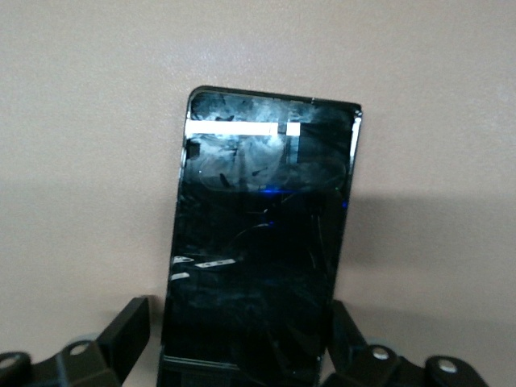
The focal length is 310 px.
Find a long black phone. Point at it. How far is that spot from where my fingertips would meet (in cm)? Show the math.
Where the fingertips would meet: at (239, 308), depth ≈ 16.4 cm
Long black phone: at (262, 234), depth ≈ 13.0 cm
Forward = object depth − fingertip depth = 13.0 − 16.4 = -3.4 cm
Right of the fingertips ≈ 1.2 cm
Down from the fingertips ≈ -4.3 cm
Straight-line distance = √(forward² + right² + down²) = √((-3.4)² + 1.2² + (-4.3)²) = 5.6 cm
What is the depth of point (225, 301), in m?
0.133
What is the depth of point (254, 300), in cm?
13.3
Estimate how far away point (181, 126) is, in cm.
14.0
